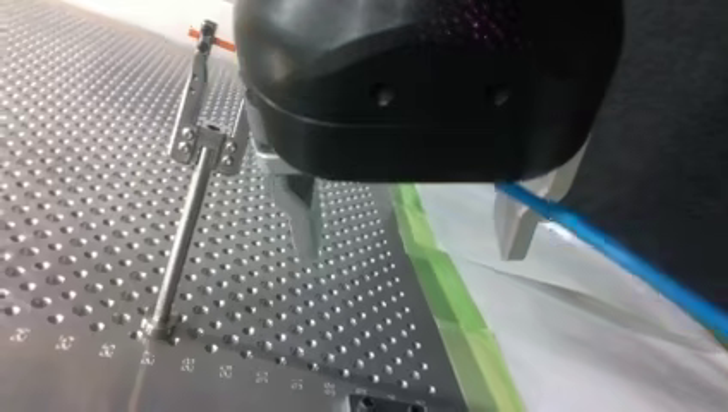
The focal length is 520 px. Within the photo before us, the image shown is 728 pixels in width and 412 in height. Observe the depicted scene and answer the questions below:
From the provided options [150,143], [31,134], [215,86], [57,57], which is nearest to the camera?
[31,134]

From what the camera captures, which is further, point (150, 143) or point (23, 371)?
point (150, 143)

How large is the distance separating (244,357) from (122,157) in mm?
235

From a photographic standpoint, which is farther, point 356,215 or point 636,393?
point 356,215

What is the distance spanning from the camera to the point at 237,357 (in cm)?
29.5

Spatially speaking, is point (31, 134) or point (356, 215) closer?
point (31, 134)

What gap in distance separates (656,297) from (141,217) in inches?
24.10

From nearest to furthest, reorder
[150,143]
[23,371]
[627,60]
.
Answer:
1. [23,371]
2. [150,143]
3. [627,60]

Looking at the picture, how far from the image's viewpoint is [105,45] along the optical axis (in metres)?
0.660

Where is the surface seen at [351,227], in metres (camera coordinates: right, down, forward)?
(-0.018, 0.005, 0.492)

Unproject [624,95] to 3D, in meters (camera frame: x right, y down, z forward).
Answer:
(0.379, -0.190, 0.782)

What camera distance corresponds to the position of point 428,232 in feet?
1.813

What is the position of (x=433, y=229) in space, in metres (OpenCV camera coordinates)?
(0.069, 0.008, 0.566)

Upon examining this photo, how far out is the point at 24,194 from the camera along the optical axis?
13.63 inches

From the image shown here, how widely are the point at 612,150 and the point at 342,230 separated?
51.9 centimetres

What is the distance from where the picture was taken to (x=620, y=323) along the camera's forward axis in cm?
55.6

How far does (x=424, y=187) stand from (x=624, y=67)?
0.369 meters

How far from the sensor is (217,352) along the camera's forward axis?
0.292 metres

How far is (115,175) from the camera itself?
0.407m

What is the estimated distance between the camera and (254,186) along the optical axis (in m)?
0.486

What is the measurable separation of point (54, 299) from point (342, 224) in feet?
0.841

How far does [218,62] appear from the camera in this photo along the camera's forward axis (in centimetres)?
78.8

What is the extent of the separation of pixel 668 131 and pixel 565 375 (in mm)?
497
